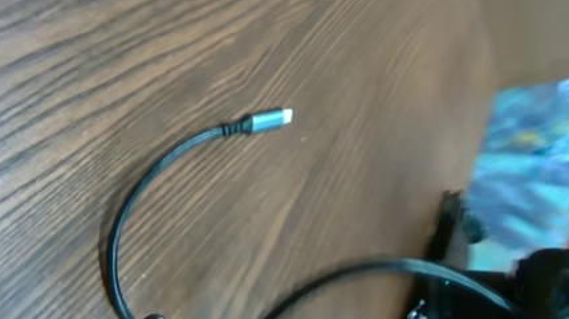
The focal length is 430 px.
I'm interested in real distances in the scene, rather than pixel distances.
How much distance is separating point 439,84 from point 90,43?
1.555 feet

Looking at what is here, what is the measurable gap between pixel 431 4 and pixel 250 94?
394 millimetres

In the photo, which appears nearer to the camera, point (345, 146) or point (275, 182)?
point (275, 182)

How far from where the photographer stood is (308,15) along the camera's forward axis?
340 millimetres

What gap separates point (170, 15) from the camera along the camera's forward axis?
23.6 cm

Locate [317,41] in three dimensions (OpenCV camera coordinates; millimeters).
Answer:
(26, -93, 347)

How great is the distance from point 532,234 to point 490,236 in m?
0.097

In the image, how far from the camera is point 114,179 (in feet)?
0.660

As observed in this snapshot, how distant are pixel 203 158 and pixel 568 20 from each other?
77.2cm

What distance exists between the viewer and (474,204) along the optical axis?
1057 millimetres

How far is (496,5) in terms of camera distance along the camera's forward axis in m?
0.782

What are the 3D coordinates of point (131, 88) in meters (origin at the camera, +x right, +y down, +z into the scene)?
(-0.074, -0.035, 0.213)

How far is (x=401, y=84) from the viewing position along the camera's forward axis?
1.546 ft

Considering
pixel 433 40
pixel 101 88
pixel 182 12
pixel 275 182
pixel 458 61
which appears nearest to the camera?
pixel 101 88

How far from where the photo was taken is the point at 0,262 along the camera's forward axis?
16.1 cm

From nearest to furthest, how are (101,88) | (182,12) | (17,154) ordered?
(17,154) < (101,88) < (182,12)

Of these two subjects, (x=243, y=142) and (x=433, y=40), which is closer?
(x=243, y=142)

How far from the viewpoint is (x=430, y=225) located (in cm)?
50.8

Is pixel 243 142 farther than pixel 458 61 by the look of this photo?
No

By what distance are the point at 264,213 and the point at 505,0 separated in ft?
2.330

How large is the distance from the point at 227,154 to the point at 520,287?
302mm

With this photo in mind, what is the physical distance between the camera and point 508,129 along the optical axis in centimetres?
92.3

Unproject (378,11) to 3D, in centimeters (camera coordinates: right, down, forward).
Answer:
(9.5, -14.8, 44.0)
